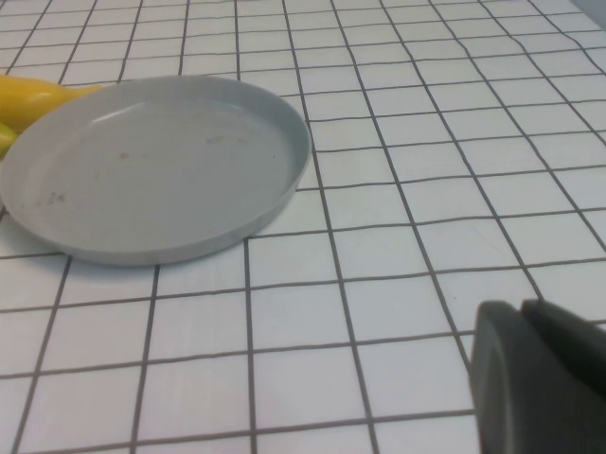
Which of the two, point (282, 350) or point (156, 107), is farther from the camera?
point (156, 107)

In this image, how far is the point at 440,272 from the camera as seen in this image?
30.7 cm

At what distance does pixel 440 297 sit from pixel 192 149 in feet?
0.647

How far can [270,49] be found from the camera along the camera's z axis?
0.512 m

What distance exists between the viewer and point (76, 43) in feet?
1.748

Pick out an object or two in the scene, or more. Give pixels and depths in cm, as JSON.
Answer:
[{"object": "grey plate", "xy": [151, 165], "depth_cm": 37.9}]

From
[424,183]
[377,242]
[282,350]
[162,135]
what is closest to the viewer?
[282,350]

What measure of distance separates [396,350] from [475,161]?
0.555 ft

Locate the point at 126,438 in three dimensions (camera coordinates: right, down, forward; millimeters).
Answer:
(-72, 82, 239)

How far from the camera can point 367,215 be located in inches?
13.52

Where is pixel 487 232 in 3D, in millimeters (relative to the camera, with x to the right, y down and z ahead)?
(107, -4, 331)

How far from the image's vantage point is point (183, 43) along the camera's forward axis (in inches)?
20.62

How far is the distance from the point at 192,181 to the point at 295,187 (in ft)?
0.228

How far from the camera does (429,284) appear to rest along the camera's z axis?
30.1cm

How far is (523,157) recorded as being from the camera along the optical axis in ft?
1.262

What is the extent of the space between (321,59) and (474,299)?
11.23 inches

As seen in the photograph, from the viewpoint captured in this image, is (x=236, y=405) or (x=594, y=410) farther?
(x=236, y=405)

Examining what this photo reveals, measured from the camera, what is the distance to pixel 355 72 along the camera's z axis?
477mm
